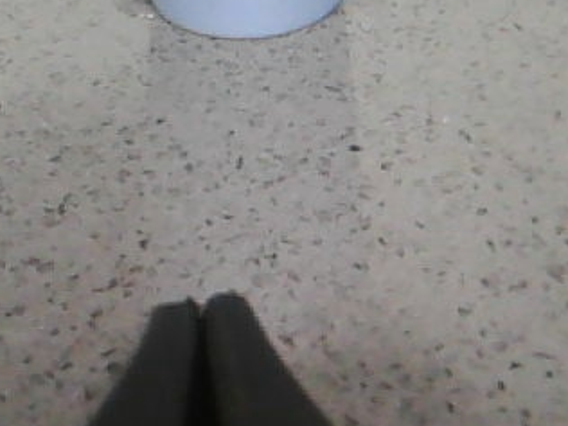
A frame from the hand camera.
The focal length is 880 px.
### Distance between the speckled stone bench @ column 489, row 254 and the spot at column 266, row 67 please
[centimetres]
8.0 cm.

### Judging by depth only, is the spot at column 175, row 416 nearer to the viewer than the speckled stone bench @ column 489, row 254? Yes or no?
Yes.

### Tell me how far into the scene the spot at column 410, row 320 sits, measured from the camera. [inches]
6.5 in.

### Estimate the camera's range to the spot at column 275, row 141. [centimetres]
20.3 cm.

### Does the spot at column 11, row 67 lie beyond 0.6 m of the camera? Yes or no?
No.

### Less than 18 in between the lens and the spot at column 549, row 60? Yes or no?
Yes.

